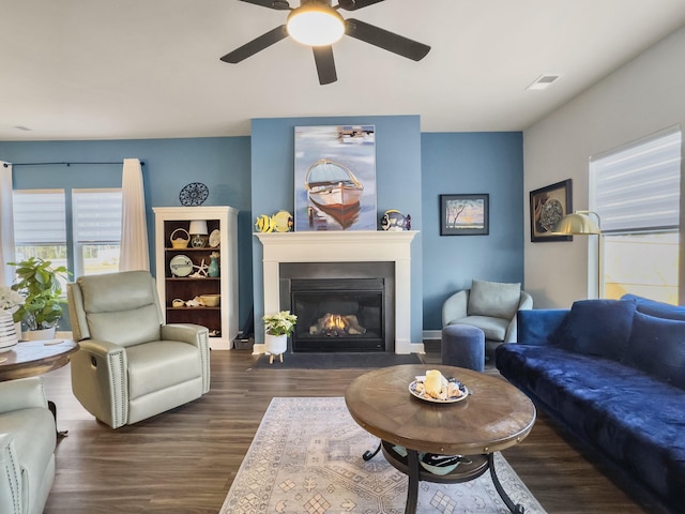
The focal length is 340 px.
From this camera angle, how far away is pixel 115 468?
6.31ft

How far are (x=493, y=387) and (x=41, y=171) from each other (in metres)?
5.95

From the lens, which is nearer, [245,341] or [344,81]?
[344,81]

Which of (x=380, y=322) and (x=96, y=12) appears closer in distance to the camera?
(x=96, y=12)

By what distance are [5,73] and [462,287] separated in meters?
5.14

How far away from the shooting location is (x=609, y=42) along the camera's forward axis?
8.05 feet

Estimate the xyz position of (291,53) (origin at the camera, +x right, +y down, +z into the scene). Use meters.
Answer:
(-0.39, -1.58, 2.60)

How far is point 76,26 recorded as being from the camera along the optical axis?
2256mm

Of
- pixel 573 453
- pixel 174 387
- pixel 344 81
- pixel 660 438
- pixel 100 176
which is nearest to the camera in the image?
pixel 660 438

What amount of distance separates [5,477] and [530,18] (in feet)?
11.6

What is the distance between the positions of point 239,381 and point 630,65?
4.29 meters

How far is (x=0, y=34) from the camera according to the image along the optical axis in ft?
7.64

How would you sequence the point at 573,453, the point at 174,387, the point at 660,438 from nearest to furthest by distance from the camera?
the point at 660,438 → the point at 573,453 → the point at 174,387

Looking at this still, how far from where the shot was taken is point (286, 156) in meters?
3.97

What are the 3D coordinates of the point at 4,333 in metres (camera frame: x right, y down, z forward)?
(-2.06, 0.47, 2.04)

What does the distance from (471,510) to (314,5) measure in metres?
2.42

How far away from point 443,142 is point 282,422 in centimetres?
383

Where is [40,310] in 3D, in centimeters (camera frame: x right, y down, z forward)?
(-354, 62, 392)

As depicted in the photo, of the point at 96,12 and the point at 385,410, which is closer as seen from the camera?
the point at 385,410

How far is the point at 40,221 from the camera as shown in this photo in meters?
4.60

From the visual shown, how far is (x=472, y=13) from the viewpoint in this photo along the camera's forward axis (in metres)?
2.15

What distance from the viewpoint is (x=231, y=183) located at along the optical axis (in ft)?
15.0

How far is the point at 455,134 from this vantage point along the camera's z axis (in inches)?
175
